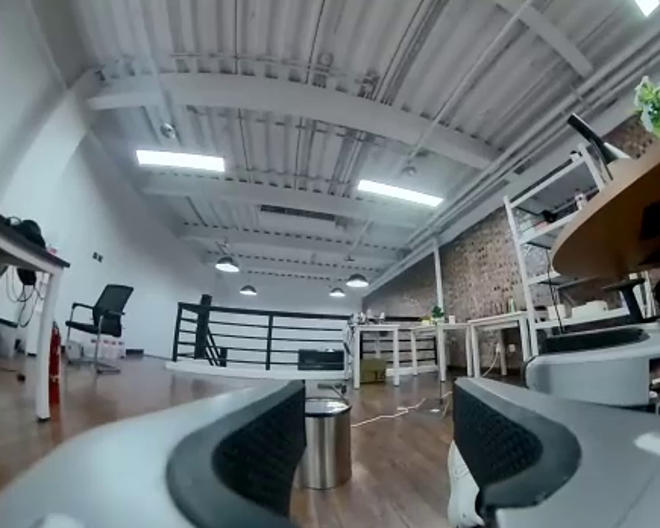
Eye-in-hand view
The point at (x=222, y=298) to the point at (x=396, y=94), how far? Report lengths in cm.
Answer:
603.3 cm
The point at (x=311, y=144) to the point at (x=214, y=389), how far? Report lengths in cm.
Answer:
304.3 cm
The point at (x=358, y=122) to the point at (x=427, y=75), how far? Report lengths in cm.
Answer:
85.0 cm
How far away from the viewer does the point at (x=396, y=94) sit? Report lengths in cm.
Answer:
205.8 cm
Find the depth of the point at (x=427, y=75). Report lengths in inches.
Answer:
69.4 in
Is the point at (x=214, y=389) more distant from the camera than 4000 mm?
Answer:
no
